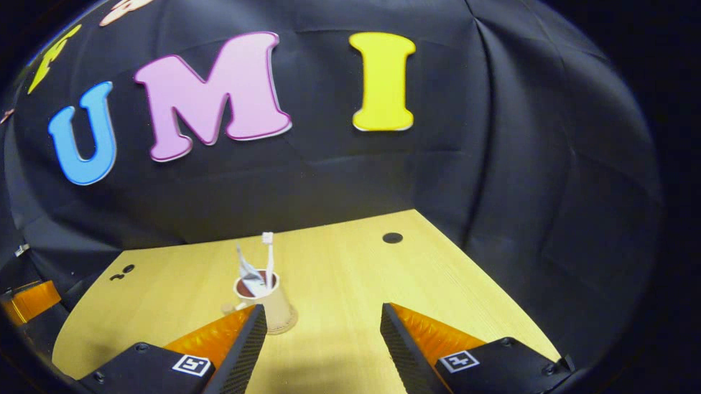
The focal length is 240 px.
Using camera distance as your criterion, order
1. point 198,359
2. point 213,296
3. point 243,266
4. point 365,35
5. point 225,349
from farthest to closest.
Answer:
1. point 365,35
2. point 213,296
3. point 243,266
4. point 225,349
5. point 198,359

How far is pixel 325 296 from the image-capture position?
415 millimetres

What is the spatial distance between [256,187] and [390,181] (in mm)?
384

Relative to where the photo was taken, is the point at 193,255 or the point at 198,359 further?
the point at 193,255

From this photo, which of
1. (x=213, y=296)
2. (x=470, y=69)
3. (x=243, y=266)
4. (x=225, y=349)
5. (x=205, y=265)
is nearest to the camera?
(x=225, y=349)

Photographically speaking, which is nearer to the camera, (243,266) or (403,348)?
(403,348)

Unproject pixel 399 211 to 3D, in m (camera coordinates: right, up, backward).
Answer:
(0.167, -0.053, -0.769)

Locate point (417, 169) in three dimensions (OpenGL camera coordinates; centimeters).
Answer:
(21.0, 9.6, -69.3)

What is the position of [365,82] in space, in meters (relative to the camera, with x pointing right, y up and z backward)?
(0.048, 0.326, -0.516)

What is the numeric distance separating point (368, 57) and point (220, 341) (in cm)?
64.0

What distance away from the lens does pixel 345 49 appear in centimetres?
46.1

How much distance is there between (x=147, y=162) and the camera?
1.371ft

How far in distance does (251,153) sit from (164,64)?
365 millimetres

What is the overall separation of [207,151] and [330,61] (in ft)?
1.285

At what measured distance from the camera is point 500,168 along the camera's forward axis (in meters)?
0.628

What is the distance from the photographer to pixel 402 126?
0.605 metres

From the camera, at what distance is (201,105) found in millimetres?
410

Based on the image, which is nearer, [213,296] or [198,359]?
[198,359]

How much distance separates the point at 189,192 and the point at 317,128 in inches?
15.43

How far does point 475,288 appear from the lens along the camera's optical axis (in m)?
0.398

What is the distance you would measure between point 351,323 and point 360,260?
0.198 meters

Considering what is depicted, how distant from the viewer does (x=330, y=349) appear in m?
0.290

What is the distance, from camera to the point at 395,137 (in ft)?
2.025
